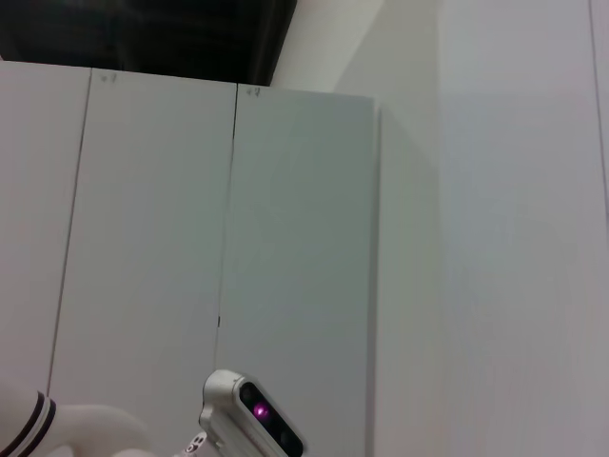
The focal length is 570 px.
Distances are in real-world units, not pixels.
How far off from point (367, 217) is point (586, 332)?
2.922 feet

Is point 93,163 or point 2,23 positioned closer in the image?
point 93,163

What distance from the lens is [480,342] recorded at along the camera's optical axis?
2.878 ft

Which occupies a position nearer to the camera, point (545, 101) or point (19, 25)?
point (545, 101)

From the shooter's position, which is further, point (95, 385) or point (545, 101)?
point (95, 385)

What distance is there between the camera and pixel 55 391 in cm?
138.6

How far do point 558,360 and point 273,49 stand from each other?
352.7 cm

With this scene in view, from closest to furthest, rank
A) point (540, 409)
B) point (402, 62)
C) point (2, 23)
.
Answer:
point (540, 409) < point (402, 62) < point (2, 23)

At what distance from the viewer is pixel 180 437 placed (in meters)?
1.382

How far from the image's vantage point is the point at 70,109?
153.3cm

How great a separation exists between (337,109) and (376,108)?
106 millimetres

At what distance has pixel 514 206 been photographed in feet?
2.684

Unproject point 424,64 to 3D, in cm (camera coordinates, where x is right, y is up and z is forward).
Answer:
(24.1, 35.2, 122.4)

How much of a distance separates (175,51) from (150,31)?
0.826 feet

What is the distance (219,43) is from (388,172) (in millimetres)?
3803

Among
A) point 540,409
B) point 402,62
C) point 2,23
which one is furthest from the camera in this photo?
point 2,23

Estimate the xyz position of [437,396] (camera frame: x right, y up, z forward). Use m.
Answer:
(0.225, -0.295, 1.032)

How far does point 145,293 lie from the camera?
144.7 centimetres

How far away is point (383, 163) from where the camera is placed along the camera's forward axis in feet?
4.818

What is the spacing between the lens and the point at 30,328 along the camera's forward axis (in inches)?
55.54

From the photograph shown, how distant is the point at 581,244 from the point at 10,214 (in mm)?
1327

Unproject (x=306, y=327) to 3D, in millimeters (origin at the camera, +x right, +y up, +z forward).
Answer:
(-10, -243, 1452)

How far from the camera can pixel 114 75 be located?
1.567 metres
